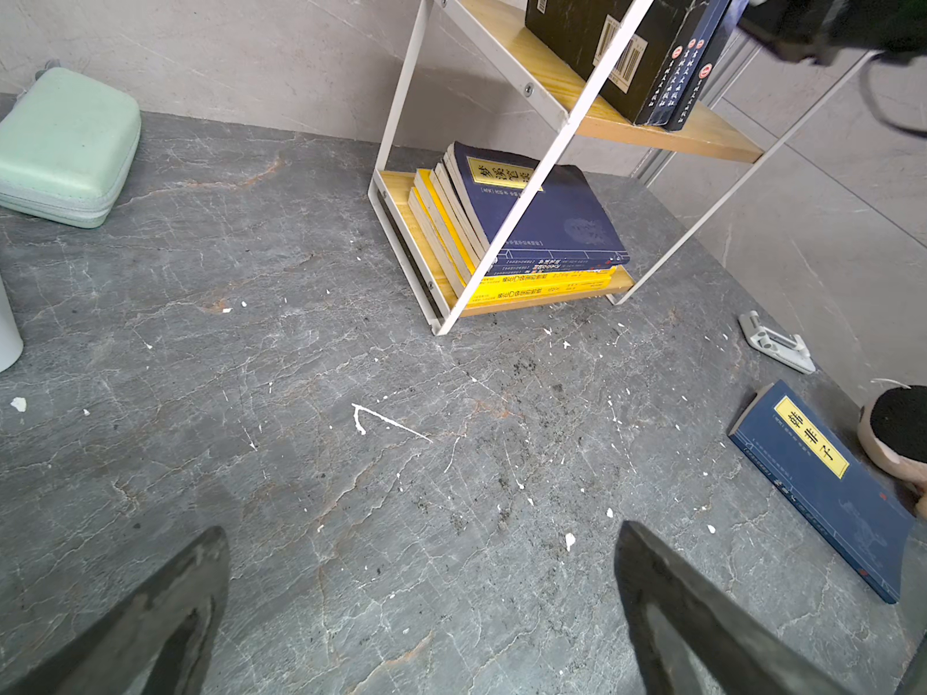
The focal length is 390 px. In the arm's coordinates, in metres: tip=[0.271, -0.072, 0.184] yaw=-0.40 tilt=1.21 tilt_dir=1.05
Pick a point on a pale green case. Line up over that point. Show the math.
Pale green case: at (52, 160)
Where the gripper would land: (330, 641)
Error right in the image: about -0.250 m
Error up in the image: about 0.259 m
Image right, in the arm's axes = (cos(yaw), sin(yaw)) = (cos(-0.40), sin(-0.40)) = (0.921, -0.389)
Image up, in the arm's axes = (-sin(yaw), cos(yaw)) = (0.389, 0.921)
Move = error right * image right + error up * image up = -0.250 * (0.921, -0.389) + 0.259 * (0.389, 0.921) = (-0.129, 0.336) m
Target = tip + move = (0.271, -0.072) + (-0.129, 0.336) = (0.142, 0.264) m
Distance to move = sqrt((-0.129)^2 + 0.336^2) = 0.360 m
Lined up before moving (within 0.02 m)? 0.360 >= 0.02, so no
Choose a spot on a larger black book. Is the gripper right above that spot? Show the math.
Larger black book: at (573, 27)
Where the gripper would land: (330, 641)
Error right in the image: about 0.100 m
Error up in the image: about 0.317 m
Image right, in the arm's axes = (cos(yaw), sin(yaw)) = (cos(-0.40), sin(-0.40)) = (0.921, -0.389)
Image up, in the arm's axes = (-sin(yaw), cos(yaw)) = (0.389, 0.921)
Move = error right * image right + error up * image up = 0.100 * (0.921, -0.389) + 0.317 * (0.389, 0.921) = (0.215, 0.253) m
Target = tip + move = (0.271, -0.072) + (0.215, 0.253) = (0.486, 0.181) m
Distance to move = sqrt(0.215^2 + 0.253^2) = 0.332 m
Lined up (within 0.02 m)? 0.332 >= 0.02, so no
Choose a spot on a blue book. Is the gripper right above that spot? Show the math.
Blue book: at (566, 237)
Where the gripper would land: (330, 641)
Error right in the image: about 0.179 m
Error up in the image: about 0.300 m
Image right, in the arm's axes = (cos(yaw), sin(yaw)) = (cos(-0.40), sin(-0.40)) = (0.921, -0.389)
Image up, in the arm's axes = (-sin(yaw), cos(yaw)) = (0.389, 0.921)
Move = error right * image right + error up * image up = 0.179 * (0.921, -0.389) + 0.300 * (0.389, 0.921) = (0.282, 0.207) m
Target = tip + move = (0.271, -0.072) + (0.282, 0.207) = (0.553, 0.135) m
Distance to move = sqrt(0.282^2 + 0.207^2) = 0.350 m
Lined up (within 0.02 m)? 0.350 >= 0.02, so no
